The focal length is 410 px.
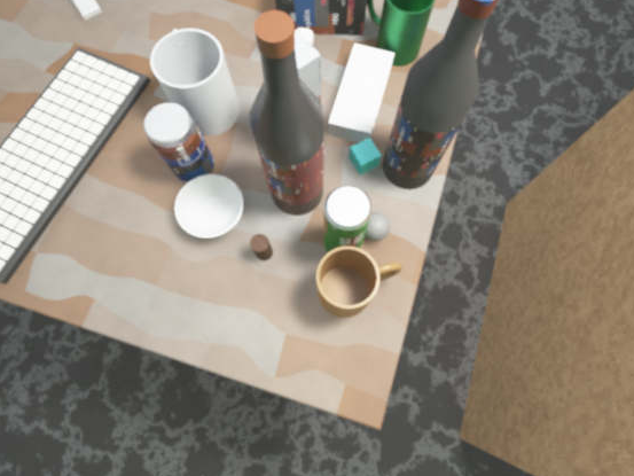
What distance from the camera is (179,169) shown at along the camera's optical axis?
0.56 meters

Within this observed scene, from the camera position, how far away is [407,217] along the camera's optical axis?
23.06 inches

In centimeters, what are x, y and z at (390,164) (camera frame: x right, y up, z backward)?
(10.1, 10.1, -56.7)

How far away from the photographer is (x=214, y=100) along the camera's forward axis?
1.846ft

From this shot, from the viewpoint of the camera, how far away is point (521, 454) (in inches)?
30.24

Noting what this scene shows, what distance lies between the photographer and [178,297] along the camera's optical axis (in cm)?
55.5

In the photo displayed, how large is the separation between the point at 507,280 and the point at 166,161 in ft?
3.05

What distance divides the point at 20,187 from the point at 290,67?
47.4 cm

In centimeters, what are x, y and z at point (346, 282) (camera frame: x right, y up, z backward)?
(4.0, -6.0, -55.4)

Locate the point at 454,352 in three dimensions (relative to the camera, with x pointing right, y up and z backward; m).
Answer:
(0.395, -0.329, -1.169)

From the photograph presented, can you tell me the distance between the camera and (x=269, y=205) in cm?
59.4

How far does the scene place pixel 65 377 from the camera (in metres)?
1.16

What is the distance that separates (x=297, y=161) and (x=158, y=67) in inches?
10.43

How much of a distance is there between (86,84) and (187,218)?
0.28 m

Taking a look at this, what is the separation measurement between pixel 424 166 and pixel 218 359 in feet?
1.19

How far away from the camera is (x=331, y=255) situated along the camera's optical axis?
1.590 feet

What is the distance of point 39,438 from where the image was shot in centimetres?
111.8

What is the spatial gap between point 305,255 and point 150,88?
365mm
